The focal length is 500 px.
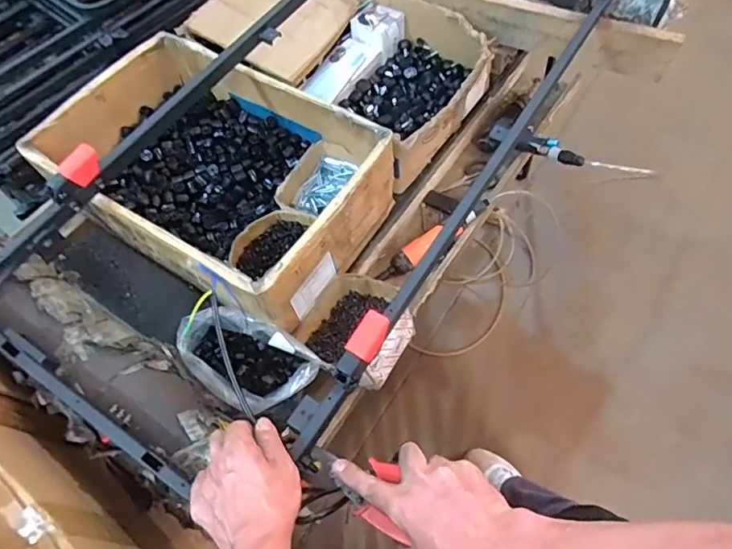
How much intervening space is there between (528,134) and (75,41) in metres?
1.333

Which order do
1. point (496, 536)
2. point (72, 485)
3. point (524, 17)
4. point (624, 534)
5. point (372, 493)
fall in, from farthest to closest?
point (524, 17), point (72, 485), point (372, 493), point (496, 536), point (624, 534)

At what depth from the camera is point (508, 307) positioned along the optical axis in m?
1.472

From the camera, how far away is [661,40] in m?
0.882

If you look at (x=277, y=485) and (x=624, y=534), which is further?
(x=277, y=485)

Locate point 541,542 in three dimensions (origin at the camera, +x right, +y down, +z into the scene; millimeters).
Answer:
(139, 211, 395)

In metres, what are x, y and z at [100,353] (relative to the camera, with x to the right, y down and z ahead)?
(-0.330, 0.099, 0.635)

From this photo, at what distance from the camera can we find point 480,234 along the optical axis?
1.660m

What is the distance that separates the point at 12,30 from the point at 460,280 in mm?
1708

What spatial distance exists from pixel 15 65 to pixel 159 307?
0.989 metres

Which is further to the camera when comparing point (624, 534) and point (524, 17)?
point (524, 17)

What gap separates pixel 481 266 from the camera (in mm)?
1608

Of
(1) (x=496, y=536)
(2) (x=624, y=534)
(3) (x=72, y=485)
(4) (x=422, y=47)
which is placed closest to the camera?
(2) (x=624, y=534)

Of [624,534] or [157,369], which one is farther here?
[157,369]

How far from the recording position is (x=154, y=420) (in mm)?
590

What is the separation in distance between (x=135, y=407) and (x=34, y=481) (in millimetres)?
116

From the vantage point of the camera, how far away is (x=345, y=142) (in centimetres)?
88.9

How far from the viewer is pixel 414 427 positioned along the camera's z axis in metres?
1.414

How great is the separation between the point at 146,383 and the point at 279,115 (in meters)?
0.552

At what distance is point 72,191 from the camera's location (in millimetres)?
708

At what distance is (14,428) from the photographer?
2.012 ft

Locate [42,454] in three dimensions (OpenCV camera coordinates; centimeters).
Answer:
(-38.8, 21.6, 61.5)

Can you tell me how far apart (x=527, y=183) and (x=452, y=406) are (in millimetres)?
848
